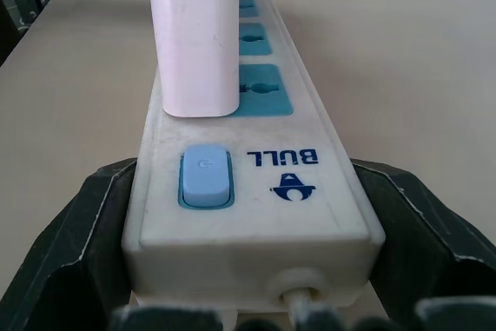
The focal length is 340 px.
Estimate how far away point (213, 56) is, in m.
0.091
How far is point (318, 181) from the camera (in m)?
0.080
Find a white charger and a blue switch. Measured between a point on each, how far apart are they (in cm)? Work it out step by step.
White charger: at (193, 25), depth ≈ 8.7 cm
Blue switch: at (203, 175), depth ≈ 7.9 cm
Offset in the image plane ≈ 3.7 cm
Depth offset = 8.7 - 7.9 = 0.8 cm
Straight-line distance = √(offset in the image plane² + depth offset²) = √(3.7² + 0.8²) = 3.8 cm
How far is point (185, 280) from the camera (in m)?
0.074
